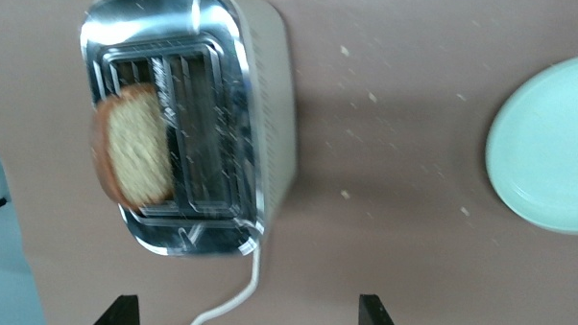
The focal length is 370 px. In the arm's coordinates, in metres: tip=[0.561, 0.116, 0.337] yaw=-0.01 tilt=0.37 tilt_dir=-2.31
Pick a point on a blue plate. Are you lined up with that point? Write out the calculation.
Blue plate: pixel (532, 144)
Going straight down, the gripper lands at: (331, 119)
Gap right in the picture ≈ 0.228 m
Gap up in the picture ≈ -0.018 m
Picture right, in the arm's axes = (cos(yaw), sin(yaw)) = (cos(-0.01), sin(-0.01)) = (1.000, -0.010)
Picture up, in the arm's axes = (-sin(yaw), cos(yaw)) = (0.010, 1.000)
Move = gap right * picture right + gap up * picture up = 0.228 * (1.000, -0.010) + (-0.018) * (0.010, 1.000) = (0.228, -0.020) m
New position = tip + move = (0.561, 0.116) + (0.228, -0.020) = (0.789, 0.096) m
Length of the move = sqrt(0.228^2 + (-0.020)^2) = 0.229 m
Lined up (within 0.02 m)? 0.229 >= 0.02, so no
